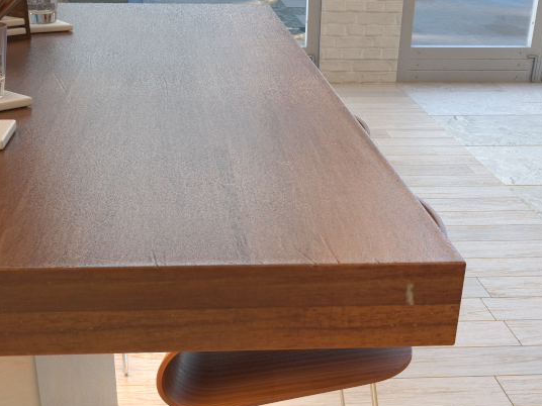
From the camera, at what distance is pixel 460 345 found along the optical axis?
8.48 ft

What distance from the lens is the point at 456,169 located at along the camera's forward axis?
14.4 ft

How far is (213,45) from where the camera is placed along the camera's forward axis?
1669mm

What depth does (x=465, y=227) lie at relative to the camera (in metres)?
3.59

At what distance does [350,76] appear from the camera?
6.35m

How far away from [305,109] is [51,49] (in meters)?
0.60

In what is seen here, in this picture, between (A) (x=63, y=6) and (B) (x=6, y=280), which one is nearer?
(B) (x=6, y=280)

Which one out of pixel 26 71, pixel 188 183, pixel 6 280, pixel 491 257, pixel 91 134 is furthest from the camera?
pixel 491 257

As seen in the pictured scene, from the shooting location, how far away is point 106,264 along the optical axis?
2.21ft

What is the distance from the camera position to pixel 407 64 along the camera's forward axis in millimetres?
6400

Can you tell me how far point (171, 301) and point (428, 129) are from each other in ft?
15.0

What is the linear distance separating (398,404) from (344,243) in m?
1.62

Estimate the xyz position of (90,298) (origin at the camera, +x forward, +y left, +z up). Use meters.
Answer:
(0.67, 0.14, -0.07)

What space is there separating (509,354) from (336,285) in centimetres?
199

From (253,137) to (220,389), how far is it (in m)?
0.34

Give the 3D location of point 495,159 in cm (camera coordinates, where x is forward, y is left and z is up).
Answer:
(458, -112, 21)

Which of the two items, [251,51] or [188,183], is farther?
[251,51]

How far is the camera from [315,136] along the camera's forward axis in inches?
41.7

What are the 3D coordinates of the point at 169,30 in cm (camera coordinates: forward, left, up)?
(184, 20, 33)

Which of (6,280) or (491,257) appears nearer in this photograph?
(6,280)

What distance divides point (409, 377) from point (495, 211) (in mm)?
1560

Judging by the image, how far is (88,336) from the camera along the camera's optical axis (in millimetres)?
681

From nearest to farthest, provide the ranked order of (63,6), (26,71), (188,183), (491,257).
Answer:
(188,183) → (26,71) → (63,6) → (491,257)
